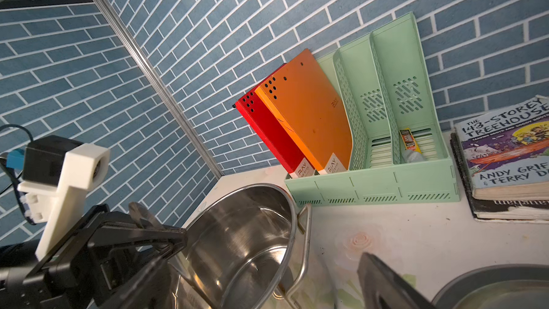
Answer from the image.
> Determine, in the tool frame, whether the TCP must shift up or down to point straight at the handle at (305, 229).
down
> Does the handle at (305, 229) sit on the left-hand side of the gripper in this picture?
Nope.
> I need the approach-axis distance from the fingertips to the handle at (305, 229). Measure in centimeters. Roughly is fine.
14
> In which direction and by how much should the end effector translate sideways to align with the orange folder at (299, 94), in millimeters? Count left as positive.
-88
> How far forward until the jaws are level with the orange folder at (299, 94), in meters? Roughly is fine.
0.40
